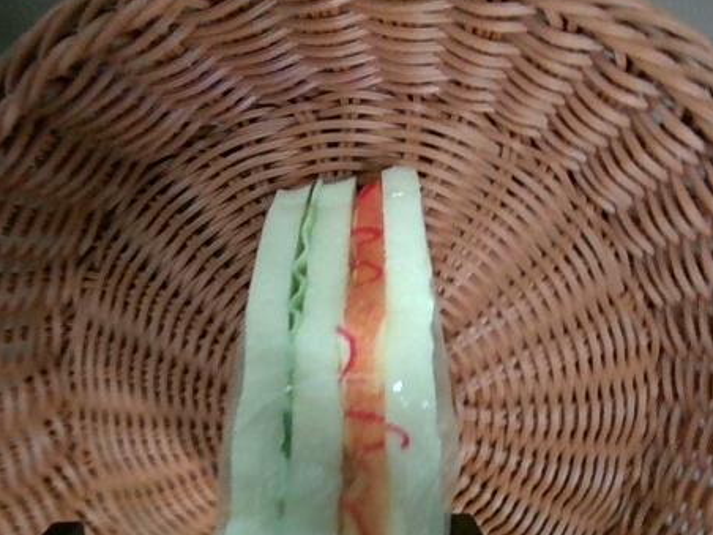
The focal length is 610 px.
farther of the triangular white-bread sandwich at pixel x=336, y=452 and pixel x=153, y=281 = pixel x=153, y=281
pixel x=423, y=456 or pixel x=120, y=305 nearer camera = pixel x=423, y=456
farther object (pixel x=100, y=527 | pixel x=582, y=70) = pixel x=100, y=527
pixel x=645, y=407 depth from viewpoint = 21.7cm
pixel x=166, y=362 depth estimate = 21.6cm
